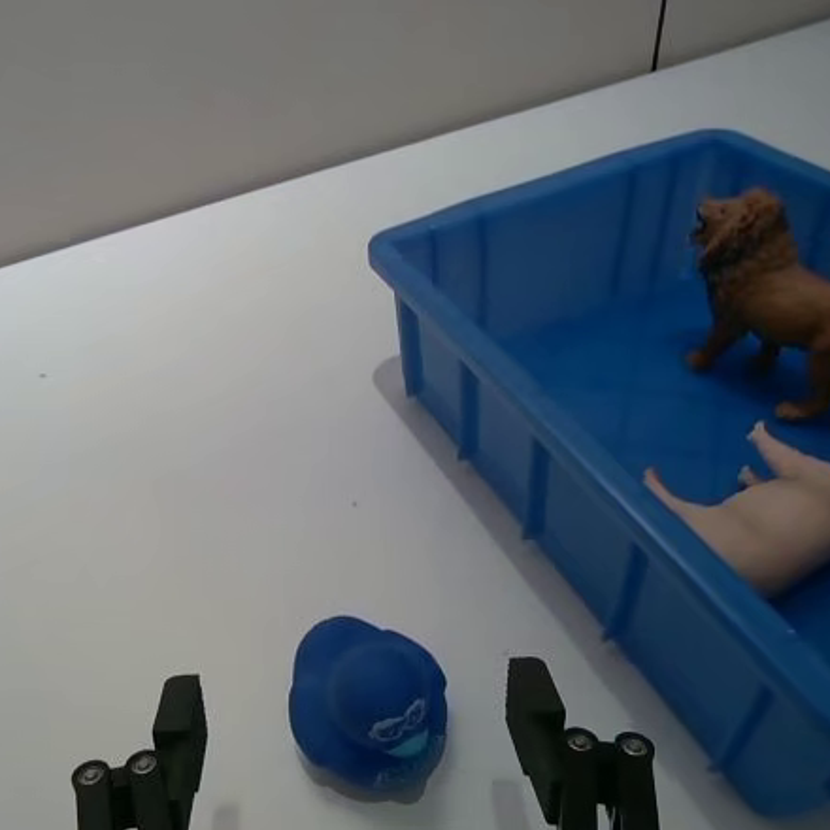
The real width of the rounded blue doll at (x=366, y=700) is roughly 4.5cm.
